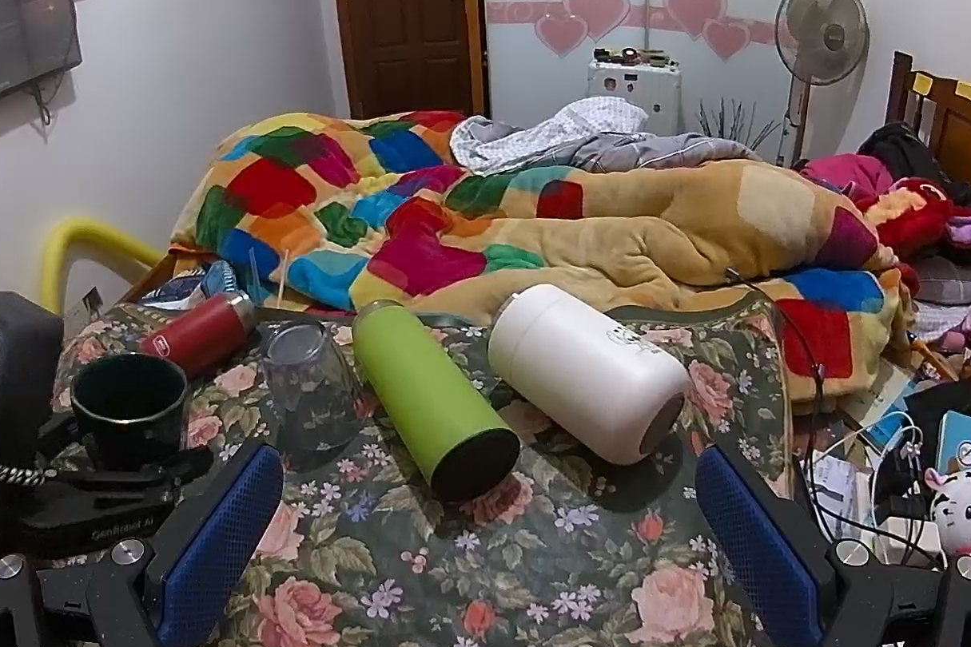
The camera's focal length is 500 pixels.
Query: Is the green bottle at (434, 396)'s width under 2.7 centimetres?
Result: Nope.
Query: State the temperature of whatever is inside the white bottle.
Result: Can't tell from the photo.
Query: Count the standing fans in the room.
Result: One.
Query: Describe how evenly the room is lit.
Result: Fairly evenly, with soft indoor light.
